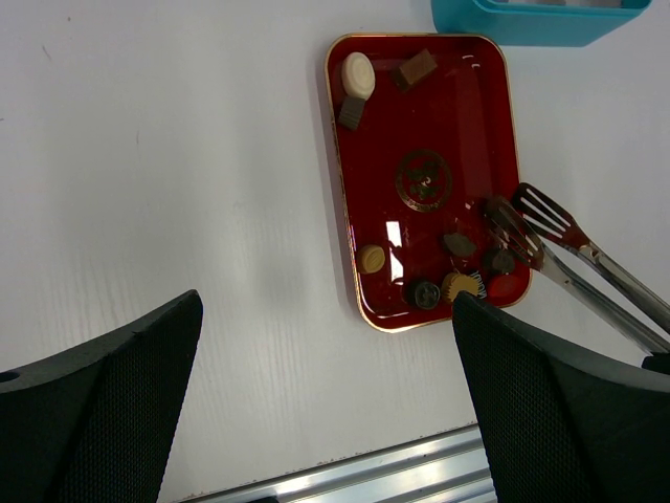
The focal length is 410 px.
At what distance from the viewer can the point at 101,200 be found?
290 millimetres

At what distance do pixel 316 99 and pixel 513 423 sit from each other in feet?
0.955

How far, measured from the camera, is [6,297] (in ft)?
0.899

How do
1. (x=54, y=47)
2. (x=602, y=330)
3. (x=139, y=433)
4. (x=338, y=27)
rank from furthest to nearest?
(x=602, y=330)
(x=338, y=27)
(x=54, y=47)
(x=139, y=433)

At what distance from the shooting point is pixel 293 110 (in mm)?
327

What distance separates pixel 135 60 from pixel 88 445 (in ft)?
0.972

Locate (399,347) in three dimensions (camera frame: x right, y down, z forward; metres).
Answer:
(0.054, 0.080, 0.352)

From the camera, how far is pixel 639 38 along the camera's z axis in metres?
0.426

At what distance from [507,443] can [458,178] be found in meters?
0.291

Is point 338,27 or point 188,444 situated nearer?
point 188,444

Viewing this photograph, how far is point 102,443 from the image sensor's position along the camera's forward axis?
8.5 centimetres

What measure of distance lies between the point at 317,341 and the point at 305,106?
0.189 meters

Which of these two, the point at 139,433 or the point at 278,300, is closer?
the point at 139,433

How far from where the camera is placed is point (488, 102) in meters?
0.371

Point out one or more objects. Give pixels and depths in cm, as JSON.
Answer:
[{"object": "brown square", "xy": [417, 69], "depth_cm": 33.8}]

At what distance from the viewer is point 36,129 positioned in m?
0.279

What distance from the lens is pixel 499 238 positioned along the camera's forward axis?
371 millimetres

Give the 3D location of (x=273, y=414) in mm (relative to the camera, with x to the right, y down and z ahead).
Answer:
(-49, 126, 323)
